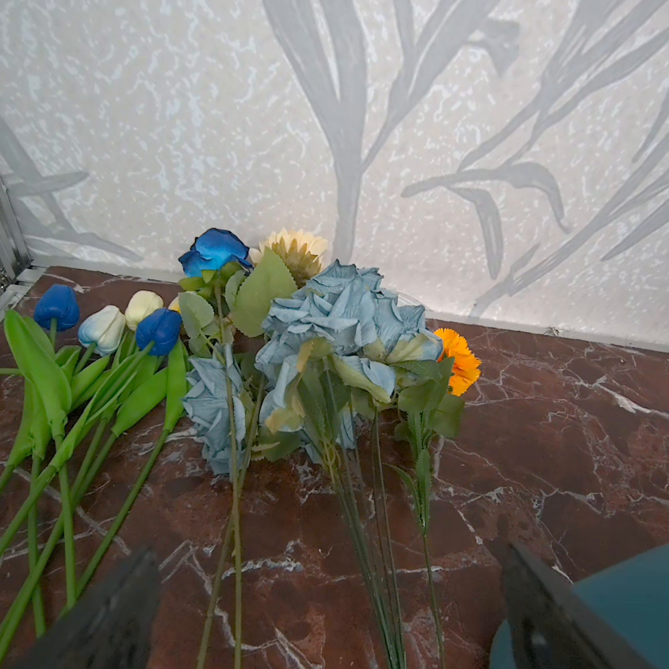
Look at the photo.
Q1. Seen from the wrist camera, if a straight sideways move brings the gripper against the leaf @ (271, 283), which side of the leaf, left or right, stays untouched?
A1. Left.

Q2. An instruction says 'move ___ from the leaf to reach the orange marigold' in the camera's view. Which word would make it wrong, right or left?
A2. Left.

Q3. As seen from the camera, a string stretched from the orange marigold to the gripper would run in which direction, right or left?
A3. Left.

